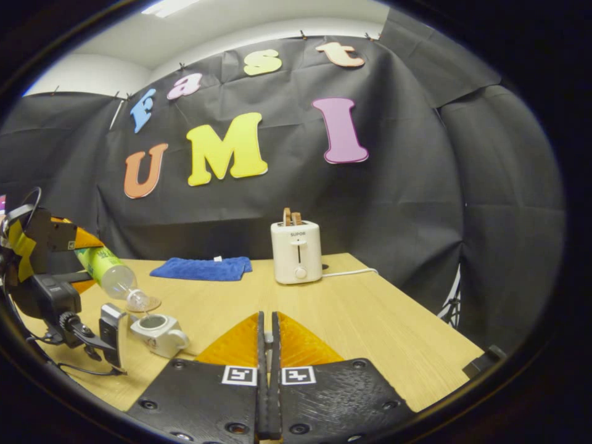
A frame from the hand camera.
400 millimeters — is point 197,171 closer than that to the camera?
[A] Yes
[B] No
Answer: B
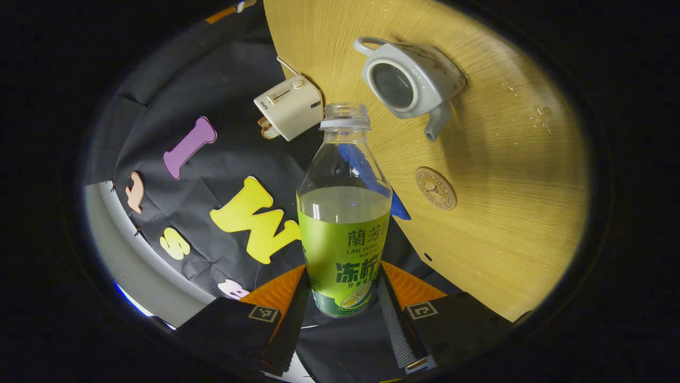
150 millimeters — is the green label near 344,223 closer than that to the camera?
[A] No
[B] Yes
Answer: B
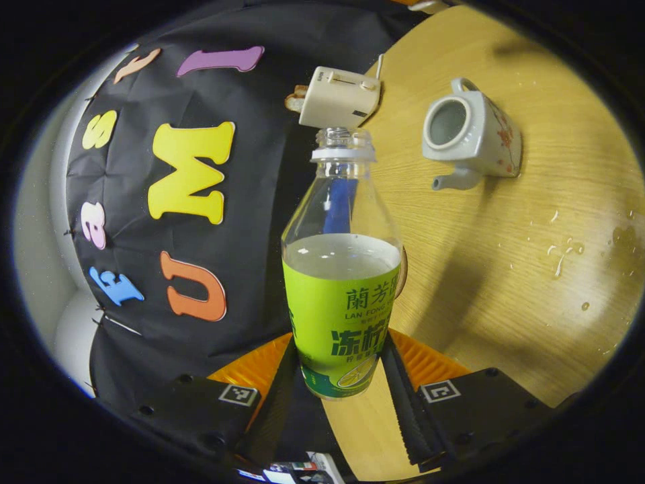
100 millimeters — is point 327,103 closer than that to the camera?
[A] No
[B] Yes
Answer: A
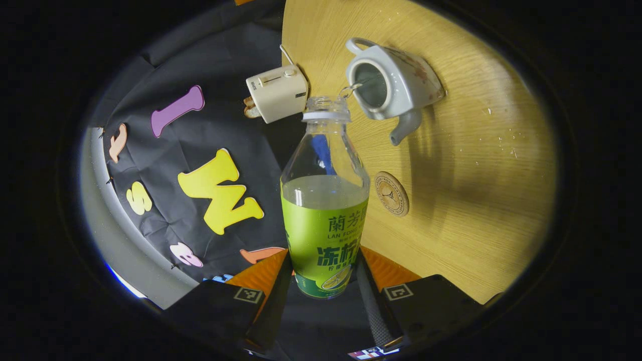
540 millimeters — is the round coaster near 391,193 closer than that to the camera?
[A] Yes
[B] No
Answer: A
